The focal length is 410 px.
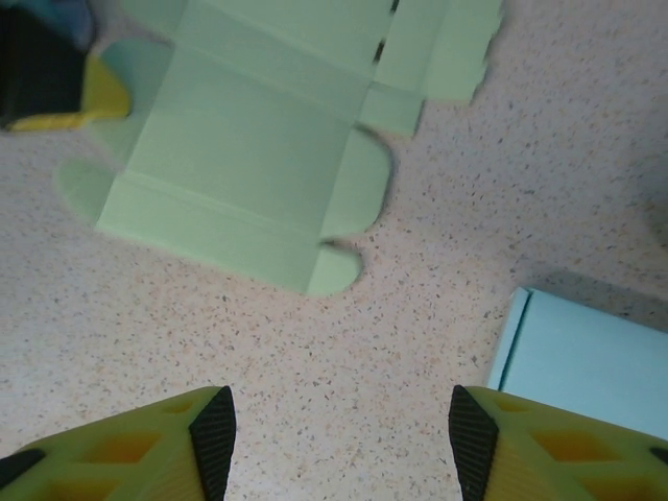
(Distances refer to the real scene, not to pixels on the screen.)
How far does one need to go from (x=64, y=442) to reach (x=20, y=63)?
0.743 feet

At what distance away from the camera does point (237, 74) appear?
0.31 meters

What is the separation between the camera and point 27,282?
359 mm

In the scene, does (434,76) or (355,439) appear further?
(434,76)

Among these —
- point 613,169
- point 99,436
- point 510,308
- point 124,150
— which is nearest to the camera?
point 99,436

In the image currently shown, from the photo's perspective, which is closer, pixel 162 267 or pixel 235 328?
pixel 235 328

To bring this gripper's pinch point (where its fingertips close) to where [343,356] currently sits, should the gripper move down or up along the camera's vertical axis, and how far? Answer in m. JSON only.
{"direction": "down", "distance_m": 0.038}

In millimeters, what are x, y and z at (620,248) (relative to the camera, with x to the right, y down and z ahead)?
(195, -4, 277)

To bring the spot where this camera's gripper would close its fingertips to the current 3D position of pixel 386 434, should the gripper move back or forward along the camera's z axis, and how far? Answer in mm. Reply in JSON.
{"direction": "forward", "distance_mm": 180}

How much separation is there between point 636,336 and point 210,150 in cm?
29.1

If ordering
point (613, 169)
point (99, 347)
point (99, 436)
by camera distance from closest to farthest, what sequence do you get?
1. point (99, 436)
2. point (613, 169)
3. point (99, 347)

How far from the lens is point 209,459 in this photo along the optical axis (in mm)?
77

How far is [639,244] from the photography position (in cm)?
27.5

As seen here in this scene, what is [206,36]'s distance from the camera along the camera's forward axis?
0.30 m

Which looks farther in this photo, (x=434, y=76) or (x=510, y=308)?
(x=434, y=76)

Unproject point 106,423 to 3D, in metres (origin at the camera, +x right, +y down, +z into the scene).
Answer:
(-0.040, 0.030, 0.071)

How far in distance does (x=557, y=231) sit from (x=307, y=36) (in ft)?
0.81

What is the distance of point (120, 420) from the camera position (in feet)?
0.24

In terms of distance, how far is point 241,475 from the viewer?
0.28 m

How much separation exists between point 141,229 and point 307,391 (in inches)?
6.32

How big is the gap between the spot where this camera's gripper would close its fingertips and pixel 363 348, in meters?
0.20

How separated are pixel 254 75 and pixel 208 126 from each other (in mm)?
58

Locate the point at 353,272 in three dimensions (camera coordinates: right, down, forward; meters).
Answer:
(0.013, 0.014, 0.306)

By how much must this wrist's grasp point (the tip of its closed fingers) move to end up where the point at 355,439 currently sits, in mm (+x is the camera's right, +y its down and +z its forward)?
(12, 91, 182)

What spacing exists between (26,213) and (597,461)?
0.47 metres

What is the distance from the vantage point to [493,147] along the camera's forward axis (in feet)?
1.03

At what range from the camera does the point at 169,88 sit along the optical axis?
0.29 meters
